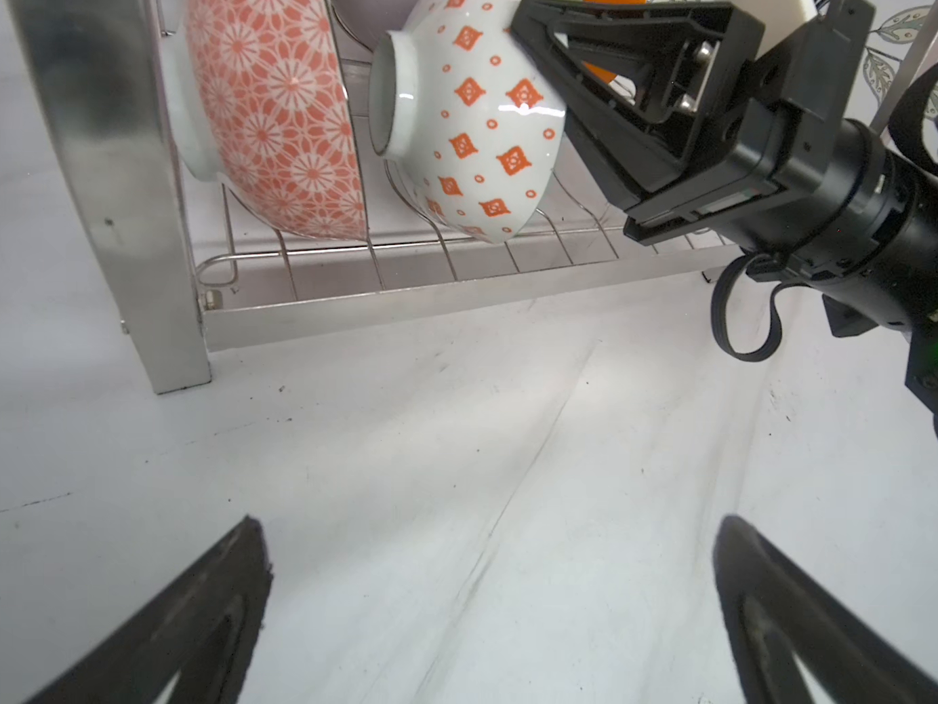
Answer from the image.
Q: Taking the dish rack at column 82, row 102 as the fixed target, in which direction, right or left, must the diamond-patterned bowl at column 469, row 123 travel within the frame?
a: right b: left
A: b
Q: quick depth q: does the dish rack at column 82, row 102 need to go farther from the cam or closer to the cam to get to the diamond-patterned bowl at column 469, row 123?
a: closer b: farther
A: b
